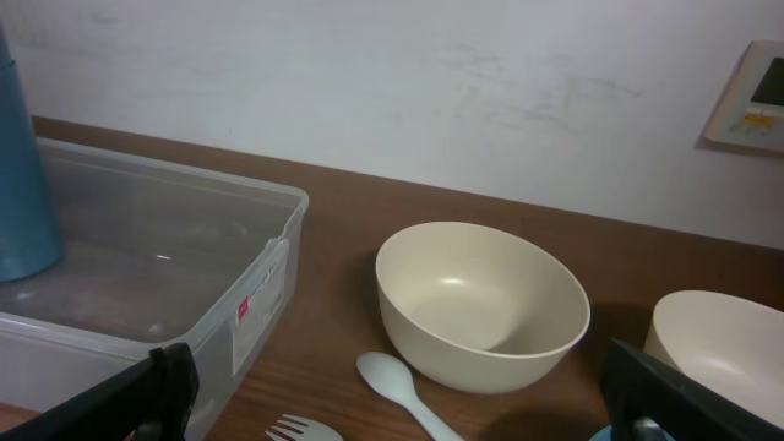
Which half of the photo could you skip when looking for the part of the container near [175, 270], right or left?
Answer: Right
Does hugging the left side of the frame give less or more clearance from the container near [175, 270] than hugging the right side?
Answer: Less
